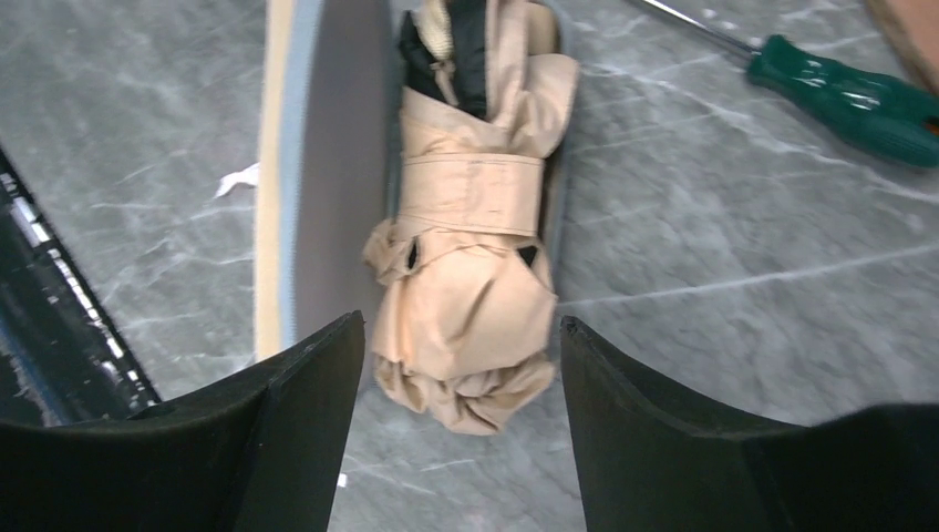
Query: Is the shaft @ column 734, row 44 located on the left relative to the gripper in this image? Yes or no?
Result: no
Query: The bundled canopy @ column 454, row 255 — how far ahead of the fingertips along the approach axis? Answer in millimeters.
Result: 39
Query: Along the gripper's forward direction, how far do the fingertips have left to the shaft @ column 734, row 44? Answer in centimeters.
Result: 13.2
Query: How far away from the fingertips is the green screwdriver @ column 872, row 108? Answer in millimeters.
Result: 189
